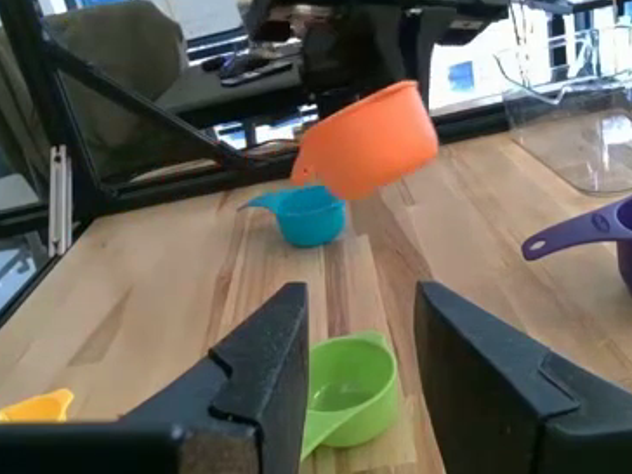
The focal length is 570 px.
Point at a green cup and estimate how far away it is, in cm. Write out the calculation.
Position in the image: (351, 365)
Endpoints: (348, 335), (348, 445)
Span in pixels = 445 − 335 = 110 px
Actual span ≈ 6.7 cm
Distance from the camera = focal length × actual span / span in pixels = 570 × 6.7 / 110 = 34.7 cm
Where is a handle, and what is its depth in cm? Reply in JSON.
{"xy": [594, 226], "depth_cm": 36.9}
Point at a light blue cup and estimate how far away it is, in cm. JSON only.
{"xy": [309, 212], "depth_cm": 53.5}
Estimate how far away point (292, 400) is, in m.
0.08
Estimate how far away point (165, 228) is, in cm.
68.9
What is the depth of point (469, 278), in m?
0.44
